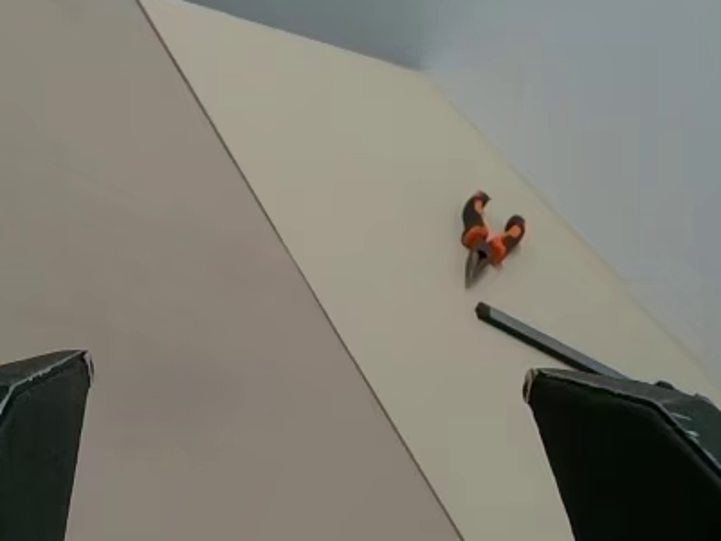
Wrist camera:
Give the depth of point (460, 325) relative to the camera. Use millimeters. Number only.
497
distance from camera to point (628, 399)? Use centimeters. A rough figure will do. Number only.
8
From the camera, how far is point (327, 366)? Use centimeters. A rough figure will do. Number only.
38
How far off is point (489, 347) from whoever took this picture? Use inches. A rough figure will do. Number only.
19
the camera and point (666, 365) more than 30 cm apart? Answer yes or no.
Yes.
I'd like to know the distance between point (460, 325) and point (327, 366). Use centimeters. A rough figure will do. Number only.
15
